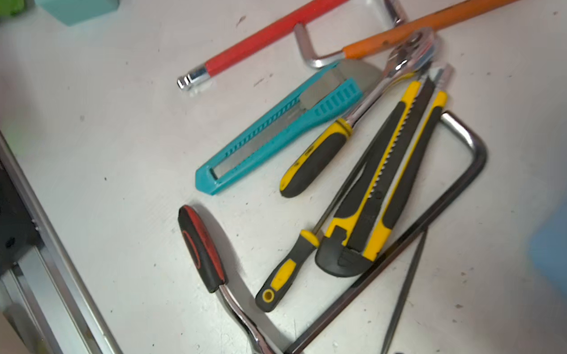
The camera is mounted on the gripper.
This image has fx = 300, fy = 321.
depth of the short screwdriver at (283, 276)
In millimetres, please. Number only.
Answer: 204
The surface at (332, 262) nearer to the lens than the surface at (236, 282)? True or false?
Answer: True
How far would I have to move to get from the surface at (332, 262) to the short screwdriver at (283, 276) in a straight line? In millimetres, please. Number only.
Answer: 36
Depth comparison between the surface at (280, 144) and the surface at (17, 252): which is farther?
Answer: surface at (17, 252)
